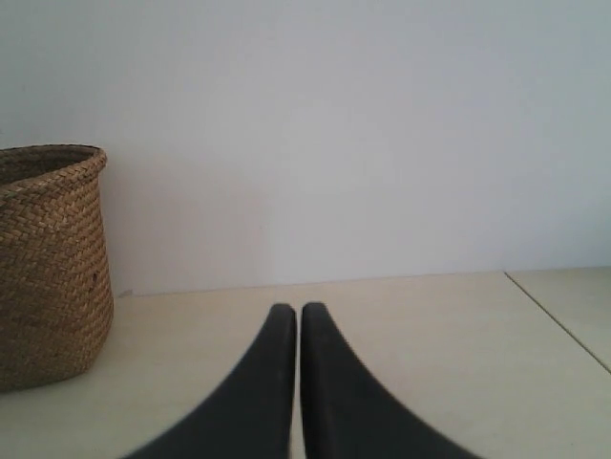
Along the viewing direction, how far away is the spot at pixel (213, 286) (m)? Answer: 0.723 metres
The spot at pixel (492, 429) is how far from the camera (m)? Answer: 0.449 metres
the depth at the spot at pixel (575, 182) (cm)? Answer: 69.9 centimetres
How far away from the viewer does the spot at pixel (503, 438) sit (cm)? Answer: 43.8 centimetres
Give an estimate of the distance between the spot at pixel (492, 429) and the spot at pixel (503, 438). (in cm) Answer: 1.3 centimetres
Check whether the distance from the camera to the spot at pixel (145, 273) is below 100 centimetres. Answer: Yes
